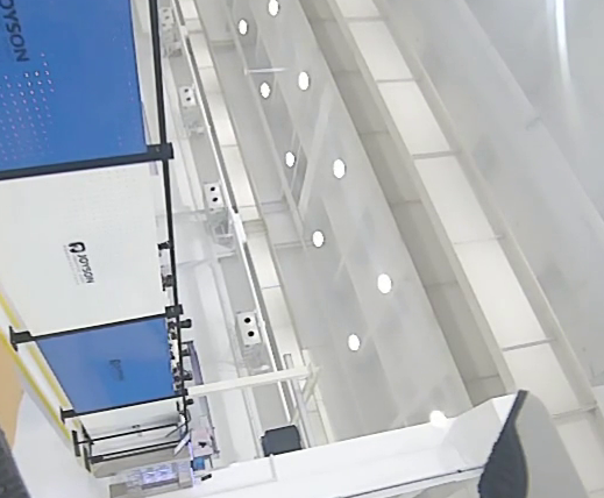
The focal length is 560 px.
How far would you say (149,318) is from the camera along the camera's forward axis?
11.971ft

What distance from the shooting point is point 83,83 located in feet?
7.621

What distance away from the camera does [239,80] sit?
9.248 meters

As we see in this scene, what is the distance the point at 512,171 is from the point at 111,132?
459.6 centimetres

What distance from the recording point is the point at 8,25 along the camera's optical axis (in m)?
2.070

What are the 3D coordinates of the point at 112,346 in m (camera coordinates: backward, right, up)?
(-3.773, -1.323, -0.663)

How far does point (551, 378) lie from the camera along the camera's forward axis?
17.320 feet

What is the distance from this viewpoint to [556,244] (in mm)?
5618

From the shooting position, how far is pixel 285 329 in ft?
25.693

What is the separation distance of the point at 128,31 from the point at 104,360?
241.6 cm

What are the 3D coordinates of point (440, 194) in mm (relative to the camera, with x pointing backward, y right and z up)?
(-6297, 1456, 539)

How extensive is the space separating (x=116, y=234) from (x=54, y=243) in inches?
13.23

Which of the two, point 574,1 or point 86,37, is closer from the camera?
point 86,37

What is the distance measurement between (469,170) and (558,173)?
105.8 centimetres

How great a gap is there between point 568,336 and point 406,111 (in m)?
3.077

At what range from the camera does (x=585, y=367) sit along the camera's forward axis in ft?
17.318

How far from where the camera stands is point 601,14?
5.108m

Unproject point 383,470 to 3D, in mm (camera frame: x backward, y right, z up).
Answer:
(-5649, 892, -2320)

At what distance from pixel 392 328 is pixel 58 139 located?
202.36 inches
